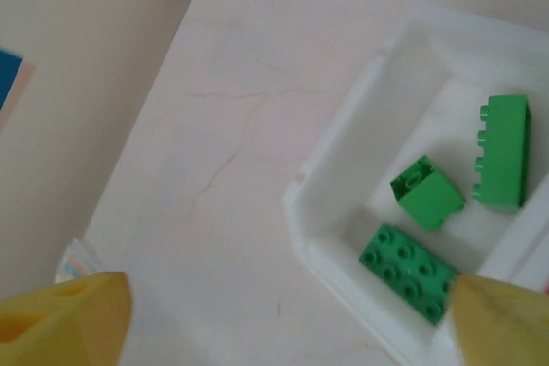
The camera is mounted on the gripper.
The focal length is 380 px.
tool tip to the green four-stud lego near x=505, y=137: 17.4 centimetres
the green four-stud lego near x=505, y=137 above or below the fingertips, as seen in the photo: Above
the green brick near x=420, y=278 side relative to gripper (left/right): Right
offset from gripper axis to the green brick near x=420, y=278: Right 7.8 centimetres, down 9.7 centimetres
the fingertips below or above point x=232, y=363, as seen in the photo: Above
